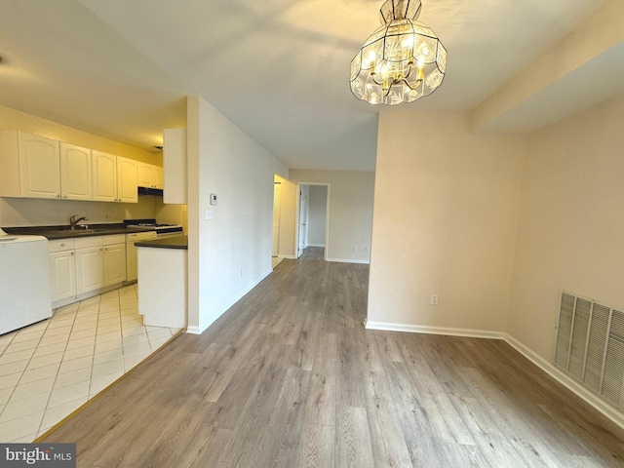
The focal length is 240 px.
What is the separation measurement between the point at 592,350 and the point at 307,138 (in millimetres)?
3693

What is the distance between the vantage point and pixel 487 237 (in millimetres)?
2580

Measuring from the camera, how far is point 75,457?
47.1 inches

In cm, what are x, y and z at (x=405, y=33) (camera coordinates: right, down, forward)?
(45, -97, 114)

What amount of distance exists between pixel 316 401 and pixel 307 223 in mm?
7239

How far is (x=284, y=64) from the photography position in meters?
1.82

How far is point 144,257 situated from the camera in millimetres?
2611

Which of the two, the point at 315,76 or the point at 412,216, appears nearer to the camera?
the point at 315,76

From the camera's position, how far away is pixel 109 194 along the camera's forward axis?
12.4 ft

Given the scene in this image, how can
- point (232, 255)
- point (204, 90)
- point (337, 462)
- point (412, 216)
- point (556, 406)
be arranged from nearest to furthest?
1. point (337, 462)
2. point (556, 406)
3. point (204, 90)
4. point (412, 216)
5. point (232, 255)

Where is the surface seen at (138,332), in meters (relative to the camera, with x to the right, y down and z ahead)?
(-1.82, 1.04, 2.47)

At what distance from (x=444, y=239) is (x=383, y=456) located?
2.08 m

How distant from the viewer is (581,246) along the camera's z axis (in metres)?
1.85

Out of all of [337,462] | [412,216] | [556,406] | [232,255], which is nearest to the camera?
[337,462]

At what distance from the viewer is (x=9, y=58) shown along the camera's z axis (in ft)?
6.08

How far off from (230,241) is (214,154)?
44.7 inches

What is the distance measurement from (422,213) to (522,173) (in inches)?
42.1

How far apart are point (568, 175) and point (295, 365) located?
9.25 ft

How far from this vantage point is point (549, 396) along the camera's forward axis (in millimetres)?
1771

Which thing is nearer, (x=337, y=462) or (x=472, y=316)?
(x=337, y=462)

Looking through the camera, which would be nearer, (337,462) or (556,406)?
(337,462)

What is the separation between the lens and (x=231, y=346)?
7.50 feet

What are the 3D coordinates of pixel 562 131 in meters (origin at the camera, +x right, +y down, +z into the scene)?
(2.19, -0.90, 2.06)
